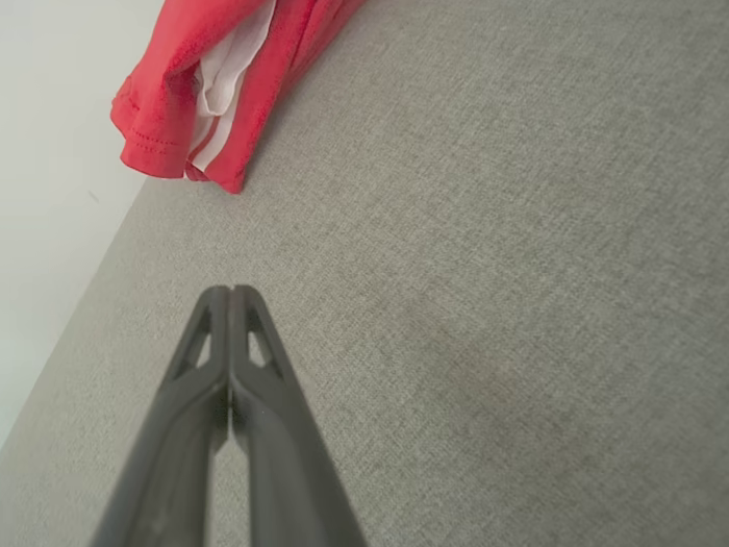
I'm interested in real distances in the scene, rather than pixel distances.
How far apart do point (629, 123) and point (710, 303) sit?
0.186 feet

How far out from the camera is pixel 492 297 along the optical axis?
6.74 inches

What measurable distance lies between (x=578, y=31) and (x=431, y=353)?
11.8 cm

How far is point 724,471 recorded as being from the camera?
127 mm

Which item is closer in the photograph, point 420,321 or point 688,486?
point 688,486

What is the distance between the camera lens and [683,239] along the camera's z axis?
5.79 inches

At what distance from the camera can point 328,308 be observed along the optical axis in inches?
8.25

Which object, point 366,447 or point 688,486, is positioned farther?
point 366,447

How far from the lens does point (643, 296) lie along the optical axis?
0.15m

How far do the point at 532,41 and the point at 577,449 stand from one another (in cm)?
13.7

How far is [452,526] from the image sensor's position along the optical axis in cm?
15.5

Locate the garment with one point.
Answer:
(260, 20)

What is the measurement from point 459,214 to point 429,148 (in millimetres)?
33

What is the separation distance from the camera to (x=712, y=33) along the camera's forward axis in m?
0.16

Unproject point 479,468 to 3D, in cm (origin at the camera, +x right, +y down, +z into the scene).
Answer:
(3.1, 5.4, 15.6)

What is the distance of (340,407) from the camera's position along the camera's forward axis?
7.48 inches

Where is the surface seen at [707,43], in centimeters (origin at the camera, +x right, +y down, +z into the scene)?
(9.4, -6.4, 16.0)
